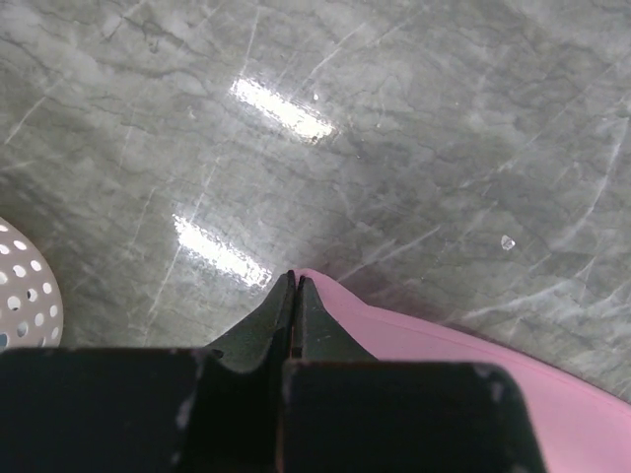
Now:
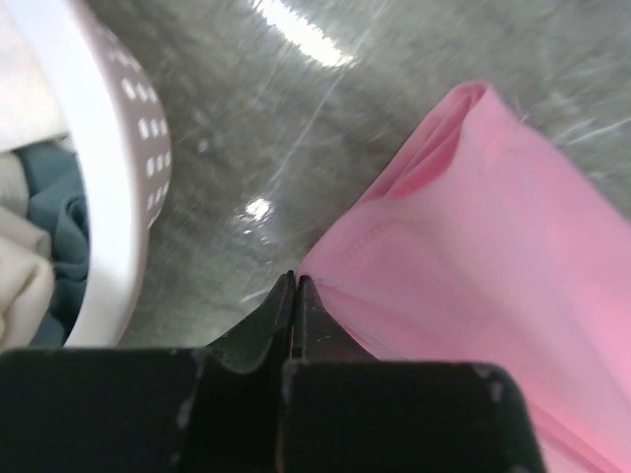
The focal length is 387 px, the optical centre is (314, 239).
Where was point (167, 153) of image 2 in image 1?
[52, 306]
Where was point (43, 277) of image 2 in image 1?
out of view
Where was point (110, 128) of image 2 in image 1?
out of view
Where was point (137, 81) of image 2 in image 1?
[17, 262]
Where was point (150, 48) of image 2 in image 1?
[43, 223]
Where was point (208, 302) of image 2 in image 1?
hidden
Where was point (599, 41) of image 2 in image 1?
[383, 183]
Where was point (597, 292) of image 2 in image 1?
hidden
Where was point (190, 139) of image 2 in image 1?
[82, 286]
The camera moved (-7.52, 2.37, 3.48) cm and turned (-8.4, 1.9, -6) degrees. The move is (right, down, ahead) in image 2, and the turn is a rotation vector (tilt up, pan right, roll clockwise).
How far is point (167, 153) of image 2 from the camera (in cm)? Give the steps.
In image 1: (52, 306)
Lens distortion: small
Without the rotation = (52, 306) rotated by (8.4, -1.9, 6) degrees = (33, 221)
Shift in x = 33 - 167 = -134 px
Pixels from centre = 33 - 314 = -281 px
Depth = (focal length * move right - pixels from centre * move ahead) / shift = (387 * (-7.52) - (-281) * 3.48) / (-134) = (-2910.24 - (-977.88)) / (-134) = -1932.36 / (-134) = 14.4 cm
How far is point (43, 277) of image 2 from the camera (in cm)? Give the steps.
In image 1: out of view, so can't triangulate
Depth: about 11.2 cm
